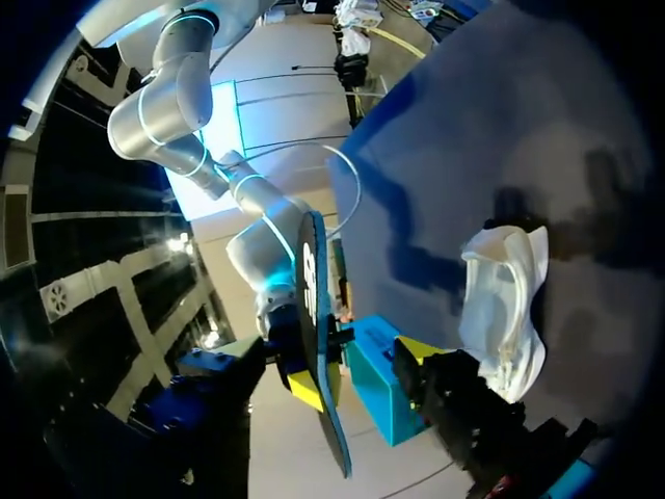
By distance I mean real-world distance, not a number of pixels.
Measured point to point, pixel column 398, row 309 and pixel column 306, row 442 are 1950 mm apart.
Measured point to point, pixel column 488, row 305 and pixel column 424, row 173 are 280 mm apart.
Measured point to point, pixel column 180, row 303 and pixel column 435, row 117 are 5844 mm apart.
